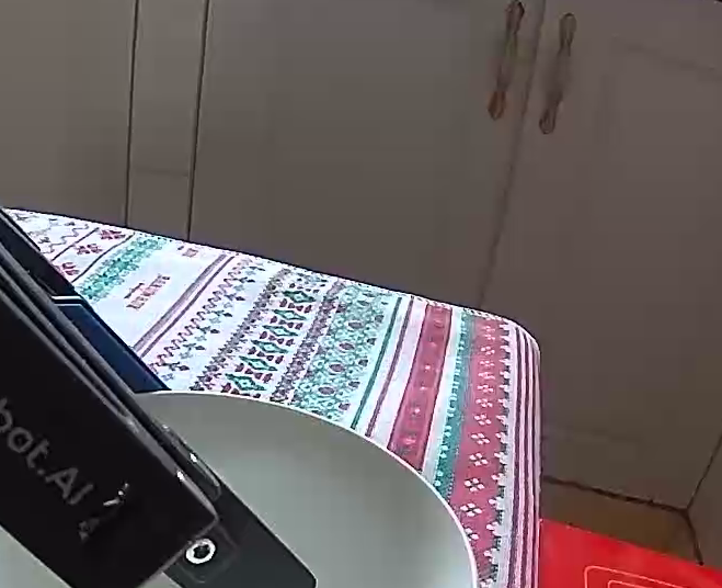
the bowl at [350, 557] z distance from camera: 174 mm
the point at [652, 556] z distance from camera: 281 mm
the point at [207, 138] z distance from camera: 989 mm
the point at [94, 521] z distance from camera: 86 mm
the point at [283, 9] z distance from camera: 920 mm
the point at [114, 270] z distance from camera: 403 mm
